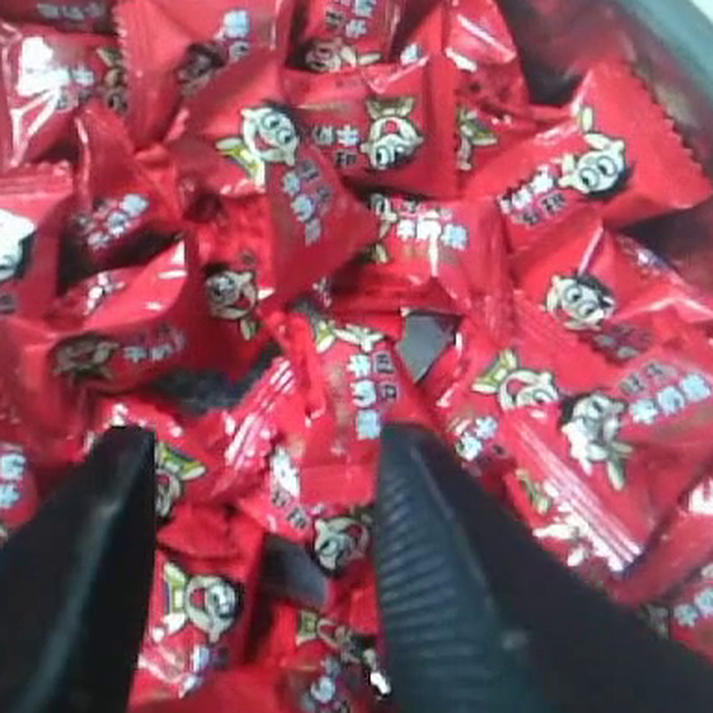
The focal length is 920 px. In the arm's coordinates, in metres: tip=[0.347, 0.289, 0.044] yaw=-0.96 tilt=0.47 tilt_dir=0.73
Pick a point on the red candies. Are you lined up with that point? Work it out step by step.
Red candies: at (296, 192)
Going straight down, the gripper lands at: (279, 450)
Offset right in the picture ≈ 0.003 m
Offset up in the picture ≈ 0.046 m
Picture right, in the arm's axes = (cos(yaw), sin(yaw)) = (cos(-0.96), sin(-0.96)) = (0.574, -0.819)
Picture up, in the arm's axes = (-sin(yaw), cos(yaw)) = (0.819, 0.574)
Move = offset right × picture right + offset up × picture up = 0.003 × (0.574, -0.819) + 0.046 × (0.819, 0.574) = (0.039, 0.024) m
Target = tip + move = (0.347, 0.289) + (0.039, 0.024) = (0.386, 0.313) m
Length of the move = √(0.039² + 0.024²) = 0.046 m
Lined up (within 0.02 m)? 0.046 ≥ 0.02, so no
